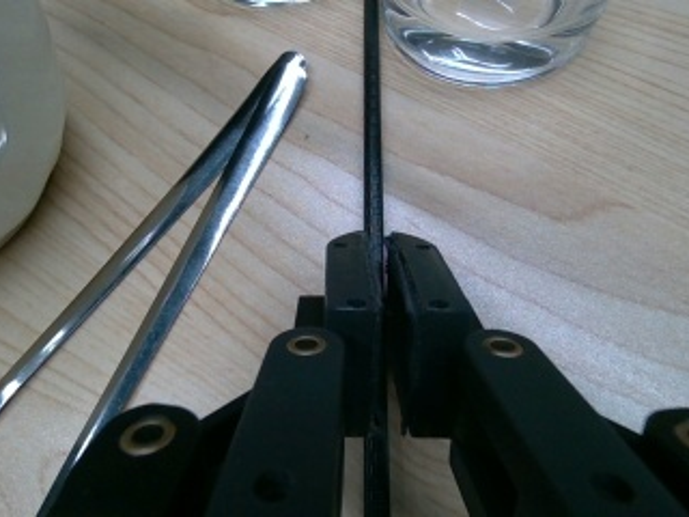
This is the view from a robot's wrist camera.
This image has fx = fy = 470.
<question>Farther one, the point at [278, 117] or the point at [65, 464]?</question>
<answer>point at [278, 117]</answer>
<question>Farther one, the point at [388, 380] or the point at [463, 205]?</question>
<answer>point at [463, 205]</answer>
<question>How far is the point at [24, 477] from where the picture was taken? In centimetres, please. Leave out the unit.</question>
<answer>10.3</answer>
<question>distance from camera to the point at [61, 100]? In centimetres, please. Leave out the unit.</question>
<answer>11.7</answer>
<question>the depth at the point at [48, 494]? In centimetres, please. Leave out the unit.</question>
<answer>10.1</answer>
